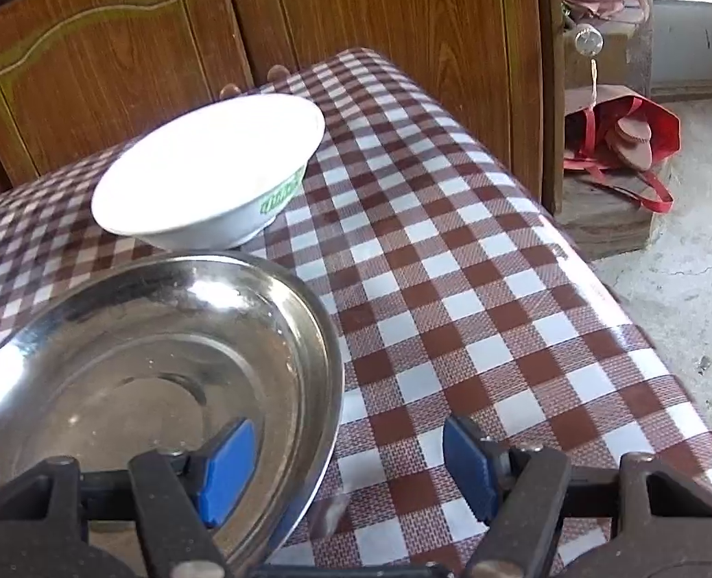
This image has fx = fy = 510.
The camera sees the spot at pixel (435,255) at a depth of 0.249 meters.
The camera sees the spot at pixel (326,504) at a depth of 0.167 meters.
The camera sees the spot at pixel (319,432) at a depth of 0.160 meters.
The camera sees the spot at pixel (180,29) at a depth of 0.507 meters.
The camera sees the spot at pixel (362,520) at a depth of 0.160 meters.
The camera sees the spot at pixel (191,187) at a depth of 0.321 meters.
